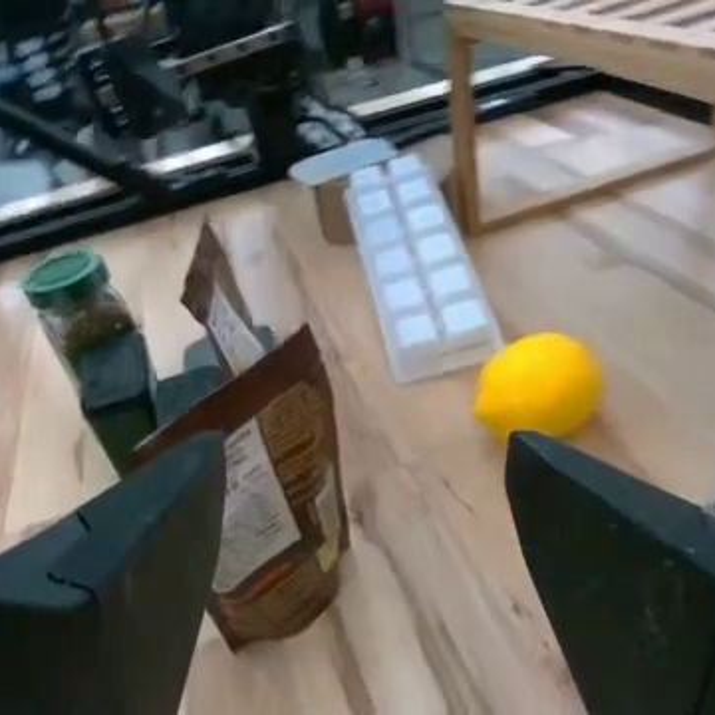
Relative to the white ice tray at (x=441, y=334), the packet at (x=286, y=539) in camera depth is closer.
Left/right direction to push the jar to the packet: right.
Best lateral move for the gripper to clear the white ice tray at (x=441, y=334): left.
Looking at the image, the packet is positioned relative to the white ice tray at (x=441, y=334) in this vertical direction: down.
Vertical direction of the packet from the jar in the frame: down
